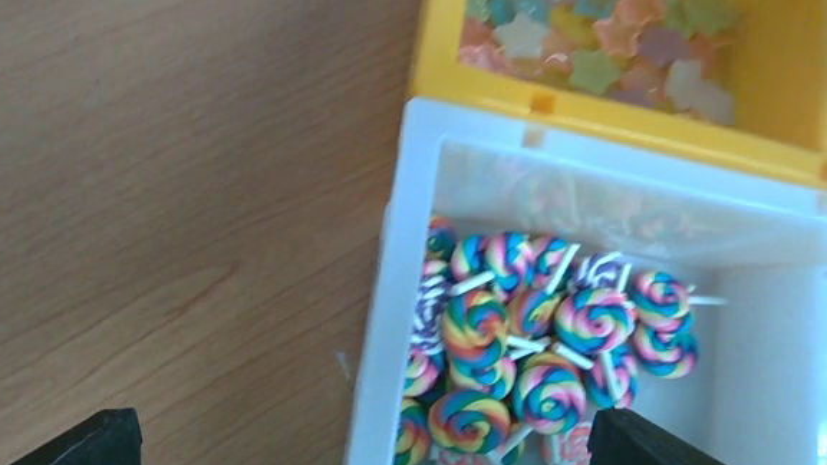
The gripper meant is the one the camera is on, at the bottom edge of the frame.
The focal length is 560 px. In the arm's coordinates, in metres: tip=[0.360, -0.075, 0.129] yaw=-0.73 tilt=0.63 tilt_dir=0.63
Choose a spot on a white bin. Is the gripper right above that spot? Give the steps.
White bin: pixel (738, 236)
Where the gripper would land: (320, 390)
Offset right in the picture ≈ 0.135 m
Offset up in the picture ≈ 0.051 m
Picture right, in the arm's axes = (cos(yaw), sin(yaw)) = (cos(-0.73), sin(-0.73)) = (0.745, -0.667)
Picture up, in the arm's axes = (-sin(yaw), cos(yaw)) = (0.667, 0.745)
Move = offset right × picture right + offset up × picture up = 0.135 × (0.745, -0.667) + 0.051 × (0.667, 0.745) = (0.135, -0.052) m
Goal = tip + move = (0.360, -0.075) + (0.135, -0.052) = (0.495, -0.127) m
Distance to move = √(0.135² + (-0.052)²) = 0.145 m
Lined up (within 0.02 m)? 0.145 ≥ 0.02, so no
